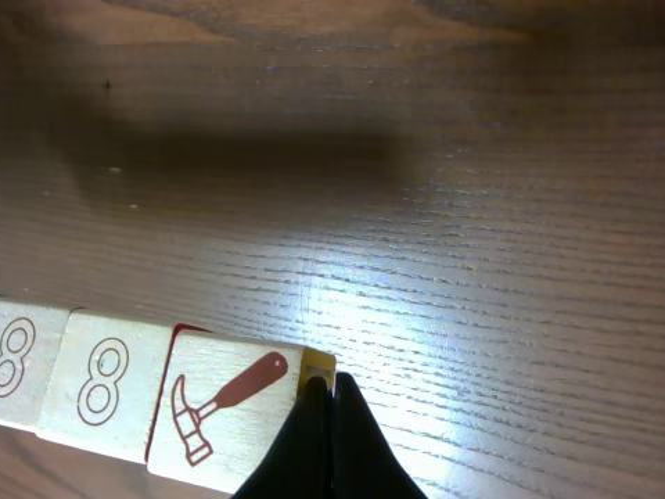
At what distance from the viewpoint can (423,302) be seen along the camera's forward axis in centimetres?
17.1

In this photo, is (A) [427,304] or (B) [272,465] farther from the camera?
(A) [427,304]

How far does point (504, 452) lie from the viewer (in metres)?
0.18

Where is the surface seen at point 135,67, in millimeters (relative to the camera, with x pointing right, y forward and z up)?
(-80, 178, 74)

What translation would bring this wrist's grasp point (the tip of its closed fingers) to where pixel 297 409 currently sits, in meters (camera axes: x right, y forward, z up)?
(-0.003, -0.016, 0.006)

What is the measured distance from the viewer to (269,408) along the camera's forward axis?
0.09 metres

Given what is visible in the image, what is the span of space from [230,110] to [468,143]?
0.293 feet

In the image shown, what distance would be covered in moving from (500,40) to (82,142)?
0.567ft

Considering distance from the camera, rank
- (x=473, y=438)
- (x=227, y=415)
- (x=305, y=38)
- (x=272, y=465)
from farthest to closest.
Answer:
(x=473, y=438) → (x=305, y=38) → (x=227, y=415) → (x=272, y=465)

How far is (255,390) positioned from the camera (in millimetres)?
95

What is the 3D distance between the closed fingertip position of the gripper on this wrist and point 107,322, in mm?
57

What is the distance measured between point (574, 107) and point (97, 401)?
0.16m

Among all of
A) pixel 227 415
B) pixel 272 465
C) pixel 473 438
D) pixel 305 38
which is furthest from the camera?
pixel 473 438

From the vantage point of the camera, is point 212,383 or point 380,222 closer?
point 212,383

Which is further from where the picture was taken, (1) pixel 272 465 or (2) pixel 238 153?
(2) pixel 238 153

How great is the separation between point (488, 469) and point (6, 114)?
26.3cm

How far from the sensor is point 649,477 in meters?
0.17

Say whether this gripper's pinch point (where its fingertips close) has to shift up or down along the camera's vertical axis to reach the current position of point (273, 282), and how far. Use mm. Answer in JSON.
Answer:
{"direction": "up", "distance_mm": 21}

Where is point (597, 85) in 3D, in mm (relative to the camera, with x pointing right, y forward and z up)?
(81, 138, 50)

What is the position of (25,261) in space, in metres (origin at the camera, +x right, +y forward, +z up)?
(-0.156, 0.223, -0.006)

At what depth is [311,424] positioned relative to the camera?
0.07 metres

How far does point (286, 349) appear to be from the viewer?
0.10 m

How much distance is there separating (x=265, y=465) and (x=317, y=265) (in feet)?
0.39

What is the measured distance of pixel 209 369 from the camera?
9.9 cm

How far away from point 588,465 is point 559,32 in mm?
152

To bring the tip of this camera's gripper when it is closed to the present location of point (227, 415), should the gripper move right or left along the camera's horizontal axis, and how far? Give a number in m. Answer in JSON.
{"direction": "left", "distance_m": 0.019}

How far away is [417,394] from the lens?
18.2 centimetres
